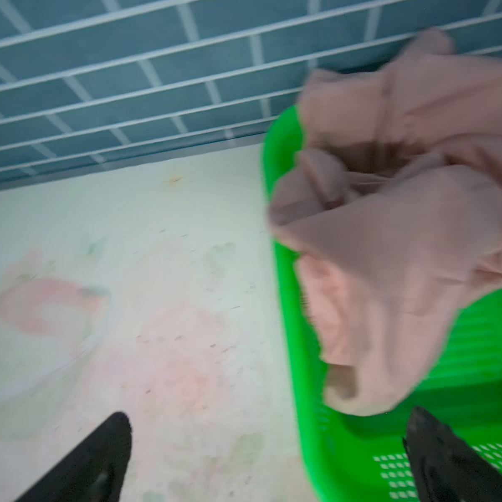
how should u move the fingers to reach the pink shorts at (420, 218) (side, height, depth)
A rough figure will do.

0.12 metres to the right, 0.02 metres up and 0.14 metres forward

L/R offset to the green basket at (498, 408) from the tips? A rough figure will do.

0.25 metres to the right

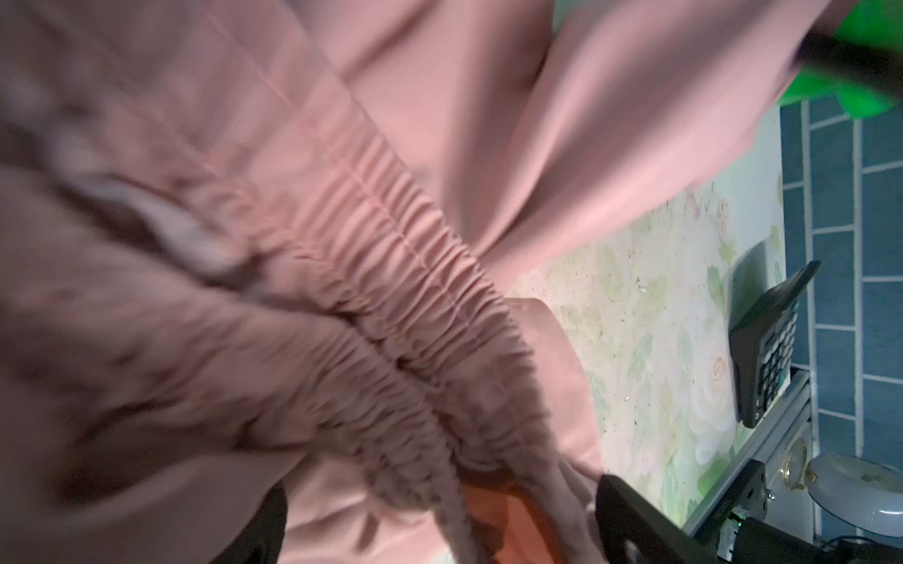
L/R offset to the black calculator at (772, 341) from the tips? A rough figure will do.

0.34 metres to the right

